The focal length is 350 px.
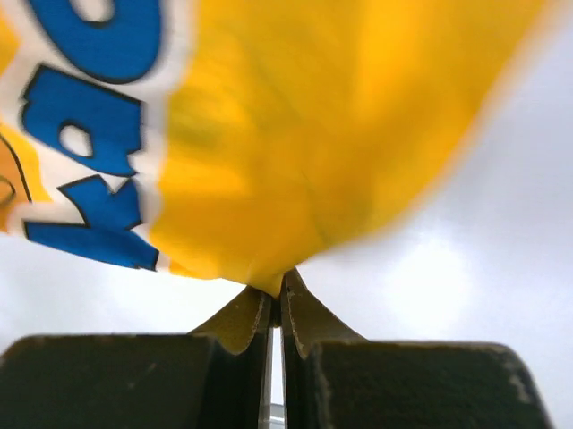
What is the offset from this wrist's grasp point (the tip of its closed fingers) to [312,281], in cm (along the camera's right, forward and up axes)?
(1.6, 1.2, -0.9)

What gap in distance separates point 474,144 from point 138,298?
187 millimetres

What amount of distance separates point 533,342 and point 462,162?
110 millimetres

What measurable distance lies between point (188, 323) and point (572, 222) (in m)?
0.191

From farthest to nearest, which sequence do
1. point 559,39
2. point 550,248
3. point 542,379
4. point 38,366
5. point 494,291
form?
point 542,379
point 494,291
point 550,248
point 559,39
point 38,366

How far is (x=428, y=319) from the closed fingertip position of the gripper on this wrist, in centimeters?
7.7

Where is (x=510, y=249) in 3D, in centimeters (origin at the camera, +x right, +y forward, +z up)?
(8.2, 12.7, -1.2)

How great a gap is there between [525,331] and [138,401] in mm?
178

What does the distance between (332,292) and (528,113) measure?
0.341 feet

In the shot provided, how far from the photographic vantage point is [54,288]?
21.7 centimetres

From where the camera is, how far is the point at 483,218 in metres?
0.120

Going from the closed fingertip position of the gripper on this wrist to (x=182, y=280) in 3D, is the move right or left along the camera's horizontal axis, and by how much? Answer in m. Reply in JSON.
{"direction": "left", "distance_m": 0.050}

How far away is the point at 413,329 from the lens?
0.562ft

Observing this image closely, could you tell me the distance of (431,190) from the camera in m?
0.117

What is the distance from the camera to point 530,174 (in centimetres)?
10.6

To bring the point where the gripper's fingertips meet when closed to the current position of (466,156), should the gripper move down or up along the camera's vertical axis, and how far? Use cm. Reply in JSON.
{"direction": "up", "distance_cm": 3.9}

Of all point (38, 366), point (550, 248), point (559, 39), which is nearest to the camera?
point (38, 366)

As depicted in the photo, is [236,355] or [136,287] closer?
[236,355]

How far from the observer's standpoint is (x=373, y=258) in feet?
0.471

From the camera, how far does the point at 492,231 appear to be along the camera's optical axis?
123 millimetres

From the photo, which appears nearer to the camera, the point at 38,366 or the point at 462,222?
the point at 38,366

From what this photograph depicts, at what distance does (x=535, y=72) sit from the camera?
8.8cm

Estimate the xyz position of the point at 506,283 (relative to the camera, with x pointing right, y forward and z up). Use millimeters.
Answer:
(88, 139, -26)

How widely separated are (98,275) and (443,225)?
178 millimetres

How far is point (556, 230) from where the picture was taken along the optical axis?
11.7 centimetres

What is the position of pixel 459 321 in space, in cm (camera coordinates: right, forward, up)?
(8.0, 16.0, -4.8)

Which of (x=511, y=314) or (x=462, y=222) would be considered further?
(x=511, y=314)
